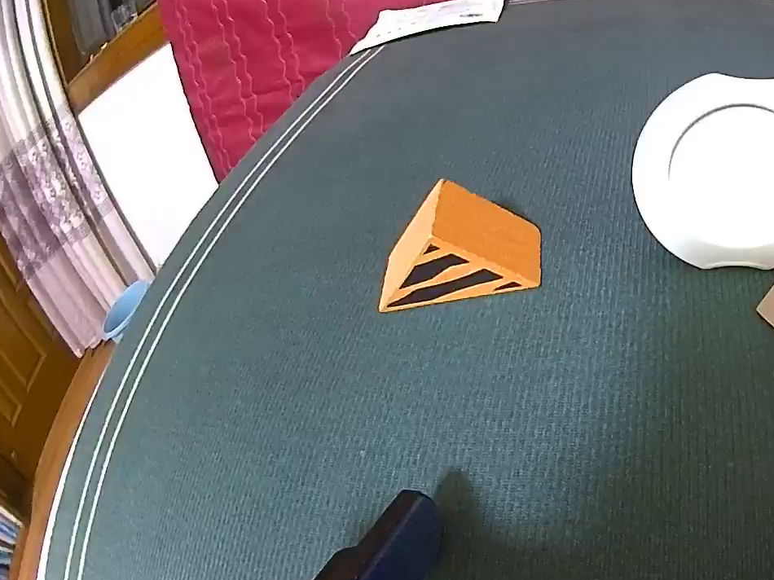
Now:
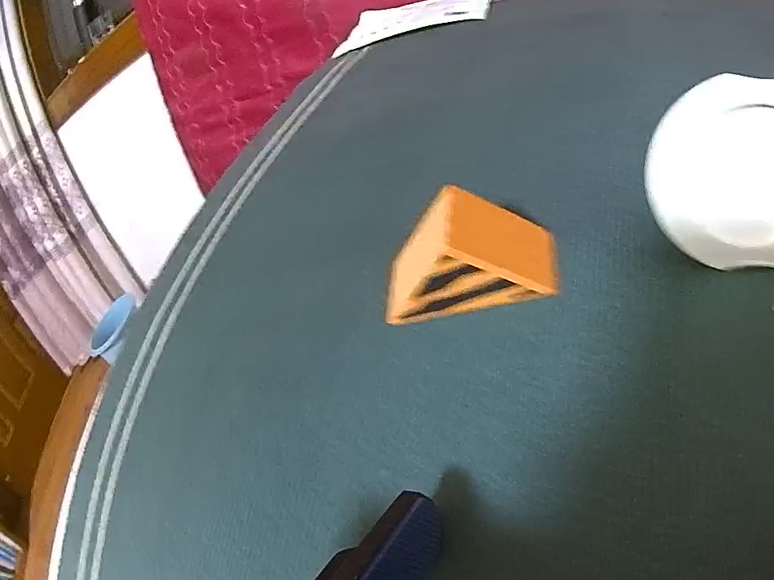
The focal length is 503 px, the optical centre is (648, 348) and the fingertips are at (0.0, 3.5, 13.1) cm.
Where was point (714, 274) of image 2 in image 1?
[697, 273]
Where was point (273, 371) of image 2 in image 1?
[271, 357]
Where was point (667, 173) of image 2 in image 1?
[651, 172]
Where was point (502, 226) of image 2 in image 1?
[490, 219]
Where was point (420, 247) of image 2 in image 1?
[412, 237]
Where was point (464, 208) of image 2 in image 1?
[453, 200]
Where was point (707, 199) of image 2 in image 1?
[691, 198]
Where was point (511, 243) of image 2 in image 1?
[497, 235]
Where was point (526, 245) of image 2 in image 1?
[513, 238]
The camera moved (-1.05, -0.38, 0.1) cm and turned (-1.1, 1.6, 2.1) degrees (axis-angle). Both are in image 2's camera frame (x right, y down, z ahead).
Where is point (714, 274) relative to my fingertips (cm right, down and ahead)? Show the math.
Match in image 1: (697, 273)
Lens distortion: small
Without the rotation = (697, 273) rotated by (1.1, -1.6, -2.1) degrees = (680, 262)
Disparity in x = 680 − 714 = -34 px
Pixels from centre = 680 − 648 = 32 px
Depth = (focal length × move right − pixels from centre × move ahead) / disparity = (503 × (-1.05) − 32 × 0.1) / (-34) = (-528.15 − 3.2) / (-34) = -531.35 / (-34) = 15.6 cm
Right of the camera = (x − centre x) × depth / focal length = (714 − 648) × 15.6 / 503 = 2.0 cm
Down from the camera = (y − centre y) × depth / focal length = (274 − 348) × 15.6 / 503 = -2.3 cm
From the fingertips = (right, down, depth) − fingertips = (2.0, -2.3, 15.6) − (0.0, 3.5, 13.1) = (2.0, -5.8, 2.5) cm
Would closing now pinch that exact spot? no
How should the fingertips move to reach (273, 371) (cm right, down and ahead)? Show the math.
Match in image 1: (271, 357)
Lens distortion: too large to triangulate
Depth ≈ 13.7 cm
Right of the camera ≈ -12.9 cm
Down from the camera ≈ 0.8 cm
From the fingertips = (right, down, depth) − fingertips = (-12.9, 0.8, 13.7) − (0.0, 3.5, 13.1) = (-12.9, -2.7, 0.6) cm
Would closing now pinch that exact spot? no
